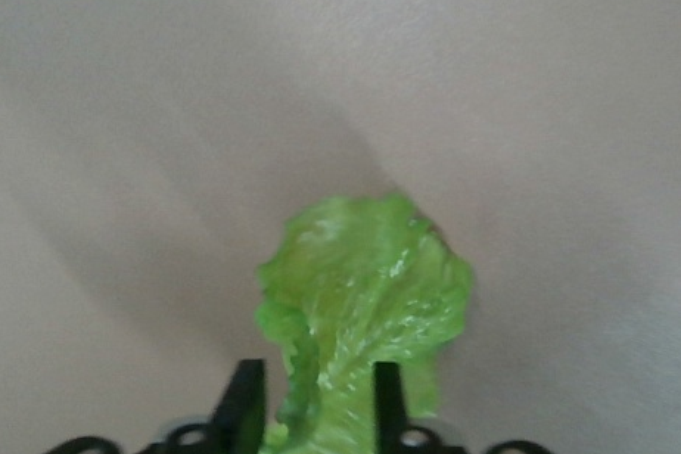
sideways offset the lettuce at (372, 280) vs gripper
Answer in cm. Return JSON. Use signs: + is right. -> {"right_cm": 1.7}
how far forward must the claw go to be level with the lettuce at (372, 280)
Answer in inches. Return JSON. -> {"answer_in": 1.2}
